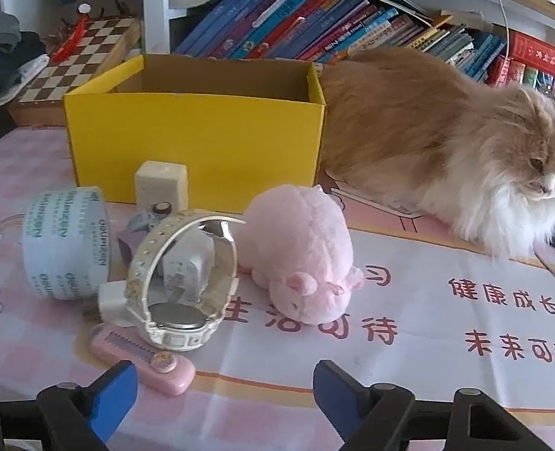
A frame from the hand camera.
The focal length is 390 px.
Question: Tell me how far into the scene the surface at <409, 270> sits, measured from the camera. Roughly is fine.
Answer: 340 millimeters.

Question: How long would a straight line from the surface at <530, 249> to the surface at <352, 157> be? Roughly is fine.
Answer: 236 millimeters.

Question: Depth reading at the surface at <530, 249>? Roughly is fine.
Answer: 379 millimeters.

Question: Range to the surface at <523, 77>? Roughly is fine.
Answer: 689 millimeters.

